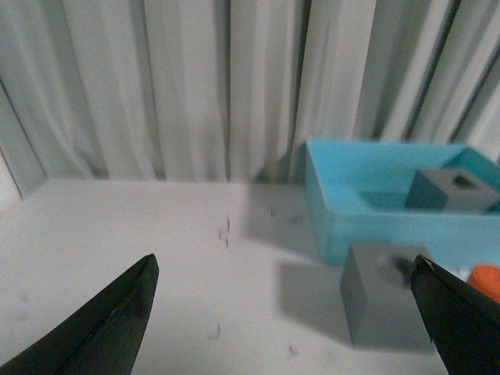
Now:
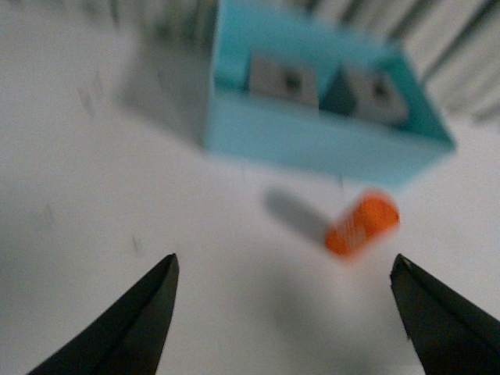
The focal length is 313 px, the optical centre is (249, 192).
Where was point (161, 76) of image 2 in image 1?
[271, 211]
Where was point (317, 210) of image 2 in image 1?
hidden
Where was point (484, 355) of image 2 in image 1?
on the gripper
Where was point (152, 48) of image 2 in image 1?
[259, 192]
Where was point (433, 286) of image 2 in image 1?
on the gripper
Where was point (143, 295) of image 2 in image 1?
on the gripper
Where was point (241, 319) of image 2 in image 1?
out of view
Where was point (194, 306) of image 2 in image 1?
out of view
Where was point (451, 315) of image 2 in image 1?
on the gripper
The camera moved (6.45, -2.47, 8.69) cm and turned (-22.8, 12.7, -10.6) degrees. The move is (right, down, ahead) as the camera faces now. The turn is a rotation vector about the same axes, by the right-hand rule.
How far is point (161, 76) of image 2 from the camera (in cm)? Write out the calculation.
Same point in image 1: (271, 211)
Lens distortion: small
Without the rotation = (271, 211) rotated by (22.8, -12.7, 10.6) degrees = (208, 79)
Disparity in x = 208 - 161 = 47 px
Pixels from centre = 208 - 249 = -41 px
Depth = (focal length * move right - pixels from centre * move ahead) / disparity = (313 * 6.45 - (-41) * 8.69) / 47 = (2018.85 - (-356.29)) / 47 = 2375.14 / 47 = 50.5 cm
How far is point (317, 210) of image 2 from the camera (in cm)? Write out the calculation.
Same point in image 1: hidden, so can't triangulate
Estimated depth ≈ 41.8 cm
